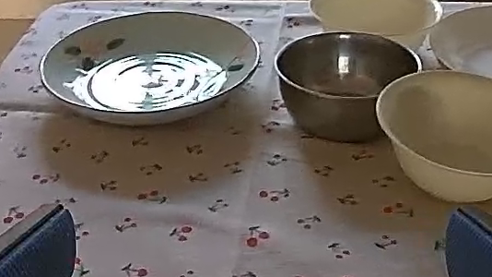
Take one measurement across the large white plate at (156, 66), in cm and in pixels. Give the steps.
Real size: about 16.2 cm
Opposite edges: (42, 78), (258, 57)
Size in pixels = sqrt((258 - 42)^2 + (78 - 57)^2) = 217 px
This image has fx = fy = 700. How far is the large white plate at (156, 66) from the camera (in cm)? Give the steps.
Depth = focal length * real size / size in pixels = 700 * 16.2 / 217 = 52.3 cm
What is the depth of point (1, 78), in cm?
53.5
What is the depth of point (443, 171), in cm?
36.2
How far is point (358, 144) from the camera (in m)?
0.450
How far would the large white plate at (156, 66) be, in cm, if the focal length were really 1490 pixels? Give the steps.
Depth = focal length * real size / size in pixels = 1490 * 16.2 / 217 = 111.2 cm
